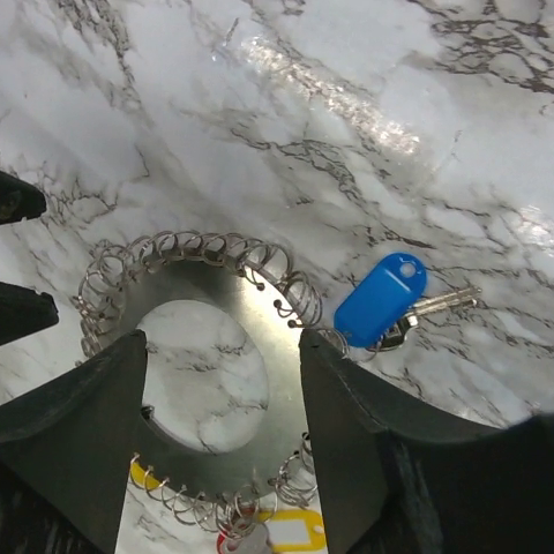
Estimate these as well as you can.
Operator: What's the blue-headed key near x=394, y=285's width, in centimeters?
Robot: 2 cm
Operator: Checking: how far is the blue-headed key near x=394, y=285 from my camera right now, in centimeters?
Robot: 19 cm
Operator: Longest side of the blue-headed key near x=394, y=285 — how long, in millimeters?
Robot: 46 mm
